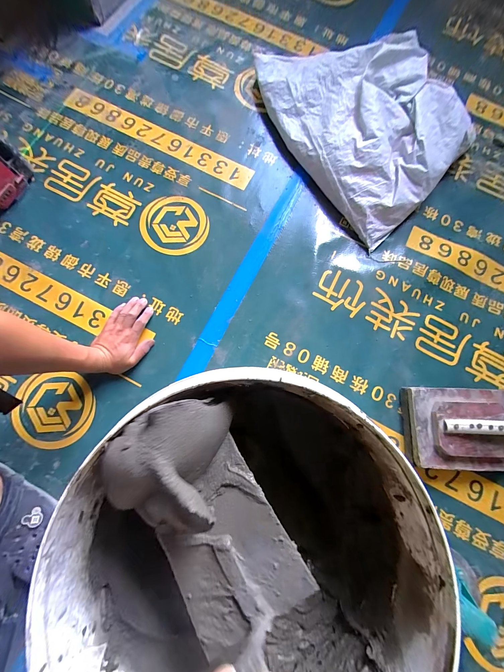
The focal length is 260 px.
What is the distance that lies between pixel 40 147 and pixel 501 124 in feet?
4.094

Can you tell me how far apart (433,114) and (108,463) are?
921 mm

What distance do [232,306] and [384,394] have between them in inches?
15.35

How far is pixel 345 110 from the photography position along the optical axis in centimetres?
65.1

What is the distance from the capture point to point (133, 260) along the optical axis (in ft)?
2.068

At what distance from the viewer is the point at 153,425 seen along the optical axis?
19.3cm

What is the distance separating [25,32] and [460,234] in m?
1.240

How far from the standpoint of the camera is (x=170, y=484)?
18.2cm

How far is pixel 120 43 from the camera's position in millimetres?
725

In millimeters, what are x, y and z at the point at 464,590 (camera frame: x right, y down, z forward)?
(391, 468, 483)

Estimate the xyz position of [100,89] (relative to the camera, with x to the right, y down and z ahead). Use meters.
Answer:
(-0.411, -0.668, 0.711)

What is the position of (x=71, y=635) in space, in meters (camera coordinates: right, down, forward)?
(-0.141, 0.234, 0.205)

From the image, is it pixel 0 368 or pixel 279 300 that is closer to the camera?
pixel 0 368

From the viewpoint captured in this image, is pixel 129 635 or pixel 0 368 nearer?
pixel 129 635

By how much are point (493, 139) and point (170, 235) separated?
92.2cm

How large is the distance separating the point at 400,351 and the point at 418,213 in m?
0.368

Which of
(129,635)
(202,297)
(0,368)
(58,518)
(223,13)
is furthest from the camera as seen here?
(223,13)

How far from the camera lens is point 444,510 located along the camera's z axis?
0.534 meters

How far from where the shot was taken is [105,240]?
2.086 ft

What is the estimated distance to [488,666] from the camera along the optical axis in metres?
0.480

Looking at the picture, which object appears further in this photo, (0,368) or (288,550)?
(0,368)

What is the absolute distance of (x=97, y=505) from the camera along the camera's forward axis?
247 mm

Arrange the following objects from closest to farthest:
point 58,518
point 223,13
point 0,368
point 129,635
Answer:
1. point 58,518
2. point 129,635
3. point 0,368
4. point 223,13
